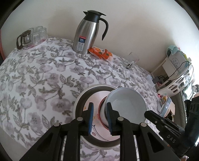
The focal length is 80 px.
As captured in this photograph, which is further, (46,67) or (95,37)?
(95,37)

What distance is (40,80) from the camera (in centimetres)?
25.4

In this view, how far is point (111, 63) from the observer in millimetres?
467

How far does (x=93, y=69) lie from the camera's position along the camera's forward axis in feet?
1.299

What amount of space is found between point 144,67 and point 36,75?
2.922 feet

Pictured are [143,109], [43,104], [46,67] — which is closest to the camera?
[143,109]

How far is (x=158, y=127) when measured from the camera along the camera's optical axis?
0.323 feet

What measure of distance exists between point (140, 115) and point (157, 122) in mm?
46

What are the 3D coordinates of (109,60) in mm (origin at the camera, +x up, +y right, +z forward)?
(154, 63, 459)

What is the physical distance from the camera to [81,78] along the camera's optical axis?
34.0 centimetres

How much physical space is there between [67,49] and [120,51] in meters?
0.415

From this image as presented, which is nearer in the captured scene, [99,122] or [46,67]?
[99,122]

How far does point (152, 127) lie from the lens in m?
0.333

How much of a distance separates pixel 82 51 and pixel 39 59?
0.261 metres

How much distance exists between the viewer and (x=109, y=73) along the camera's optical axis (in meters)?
0.424

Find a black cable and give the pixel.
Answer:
(178, 68)

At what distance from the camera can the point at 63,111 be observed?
23.8cm

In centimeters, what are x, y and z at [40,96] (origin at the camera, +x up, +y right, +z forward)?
(-4.2, -22.2, 22.7)
